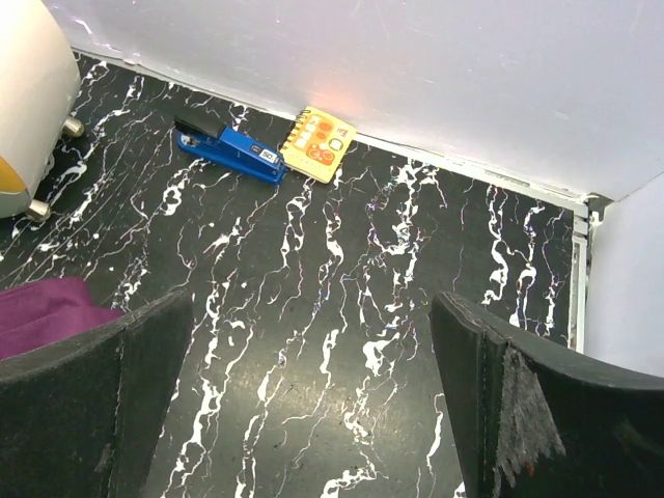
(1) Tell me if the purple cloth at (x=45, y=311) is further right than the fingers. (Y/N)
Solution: N.
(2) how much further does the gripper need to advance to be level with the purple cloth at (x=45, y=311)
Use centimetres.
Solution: 11.8
